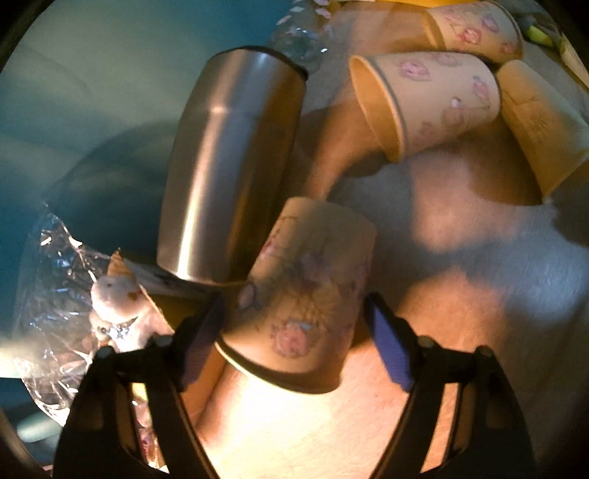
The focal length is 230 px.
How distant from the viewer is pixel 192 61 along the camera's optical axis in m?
0.114

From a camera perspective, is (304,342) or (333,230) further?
(333,230)

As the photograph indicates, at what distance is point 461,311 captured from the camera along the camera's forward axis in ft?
0.342

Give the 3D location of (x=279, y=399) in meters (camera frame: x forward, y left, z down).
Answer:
(0.144, 0.011, 0.125)

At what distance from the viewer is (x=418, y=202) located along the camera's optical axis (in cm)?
12.8

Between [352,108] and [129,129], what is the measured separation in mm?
181

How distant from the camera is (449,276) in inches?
4.42

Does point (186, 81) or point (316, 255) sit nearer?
point (316, 255)

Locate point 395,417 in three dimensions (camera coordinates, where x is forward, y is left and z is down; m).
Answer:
(0.105, -0.069, 0.121)

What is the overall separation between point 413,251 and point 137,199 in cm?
20.9

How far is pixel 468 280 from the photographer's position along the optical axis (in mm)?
106

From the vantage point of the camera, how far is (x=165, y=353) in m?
0.063

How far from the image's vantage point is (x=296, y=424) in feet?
0.434

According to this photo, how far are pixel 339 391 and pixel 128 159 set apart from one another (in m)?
0.231

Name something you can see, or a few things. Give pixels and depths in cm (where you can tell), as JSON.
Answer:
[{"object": "steel tumbler", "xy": [228, 165]}, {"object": "flowered paper cup", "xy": [305, 294], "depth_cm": 9.4}]

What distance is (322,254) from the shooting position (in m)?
0.100

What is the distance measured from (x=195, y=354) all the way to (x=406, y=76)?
15.8 centimetres

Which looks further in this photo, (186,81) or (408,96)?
(186,81)
